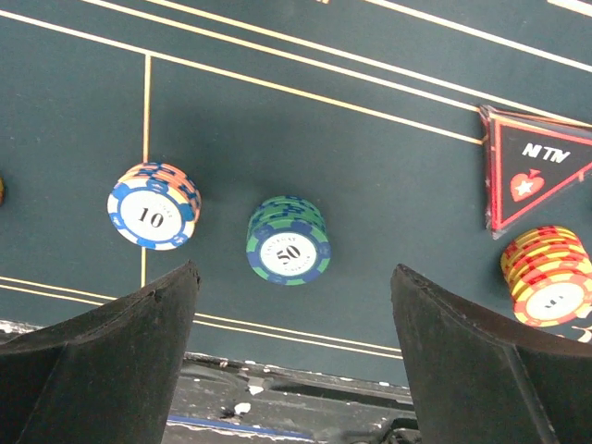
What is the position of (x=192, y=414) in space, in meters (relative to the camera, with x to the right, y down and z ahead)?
(-0.091, 0.167, 0.318)

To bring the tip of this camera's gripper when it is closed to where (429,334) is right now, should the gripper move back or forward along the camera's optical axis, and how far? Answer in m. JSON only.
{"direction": "back", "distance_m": 0.044}

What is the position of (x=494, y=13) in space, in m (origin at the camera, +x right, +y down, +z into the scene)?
(0.075, -0.080, 0.136)

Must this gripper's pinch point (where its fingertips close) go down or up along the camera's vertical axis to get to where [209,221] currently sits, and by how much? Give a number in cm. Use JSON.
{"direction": "up", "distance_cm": 2.2}

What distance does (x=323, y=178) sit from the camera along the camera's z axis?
0.579 feet

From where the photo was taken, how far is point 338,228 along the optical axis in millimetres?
194

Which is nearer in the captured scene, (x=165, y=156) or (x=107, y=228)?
(x=165, y=156)

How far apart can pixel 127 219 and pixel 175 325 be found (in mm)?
72

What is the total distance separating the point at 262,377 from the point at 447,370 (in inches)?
8.57

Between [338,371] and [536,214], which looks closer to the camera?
[536,214]

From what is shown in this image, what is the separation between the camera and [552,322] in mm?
199

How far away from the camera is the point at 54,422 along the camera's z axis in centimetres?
6.4

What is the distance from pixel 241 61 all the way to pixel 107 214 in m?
0.11

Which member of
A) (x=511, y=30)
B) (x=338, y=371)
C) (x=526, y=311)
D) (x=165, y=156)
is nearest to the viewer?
(x=511, y=30)

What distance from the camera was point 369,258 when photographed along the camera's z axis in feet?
0.67

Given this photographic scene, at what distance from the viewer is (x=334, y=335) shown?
9.62 inches

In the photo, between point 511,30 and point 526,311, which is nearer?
point 511,30

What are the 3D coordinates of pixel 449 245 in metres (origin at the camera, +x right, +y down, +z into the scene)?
(0.084, 0.011, 0.199)

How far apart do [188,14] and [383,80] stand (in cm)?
8.1

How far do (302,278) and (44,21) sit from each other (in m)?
0.15

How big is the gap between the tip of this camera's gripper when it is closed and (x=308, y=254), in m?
0.03

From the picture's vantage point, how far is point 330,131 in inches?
6.43

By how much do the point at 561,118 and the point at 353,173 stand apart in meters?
0.09

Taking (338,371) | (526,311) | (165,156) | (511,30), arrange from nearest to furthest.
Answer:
(511,30), (165,156), (526,311), (338,371)

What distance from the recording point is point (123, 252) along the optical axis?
0.20 m

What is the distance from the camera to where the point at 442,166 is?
17.2cm

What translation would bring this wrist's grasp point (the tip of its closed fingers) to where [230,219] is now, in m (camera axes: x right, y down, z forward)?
(-0.033, -0.023, 0.042)
